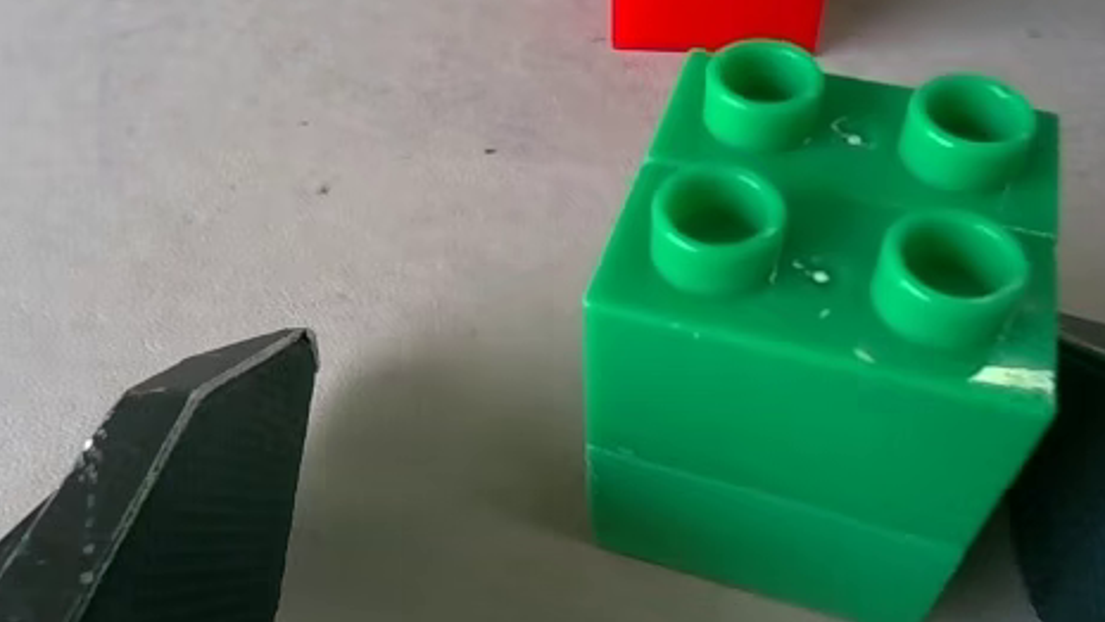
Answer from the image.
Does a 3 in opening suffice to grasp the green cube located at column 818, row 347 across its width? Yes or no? yes
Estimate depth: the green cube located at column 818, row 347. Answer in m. The camera is 0.068 m from the green cube located at column 818, row 347.
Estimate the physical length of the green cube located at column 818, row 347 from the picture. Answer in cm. Best guess, 4.9 cm.
